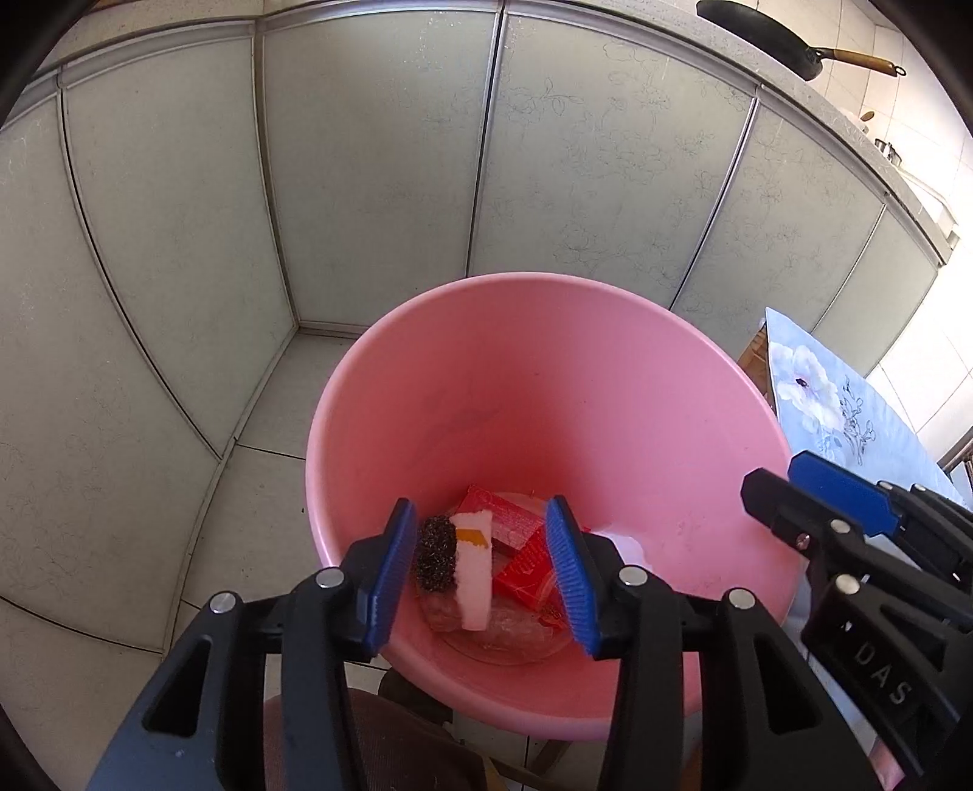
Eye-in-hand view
Operator: Kindly provide the distance between the foam strip located at [473, 569] and the pink bucket located at [547, 378].
Robot: about 0.149 m
Operator: For a two-finger grasp, how wide is the foam strip located at [473, 569]?
Robot: about 0.028 m
Operator: What is the distance between the camera and the foam strip located at [473, 569]?
Robot: about 0.263 m
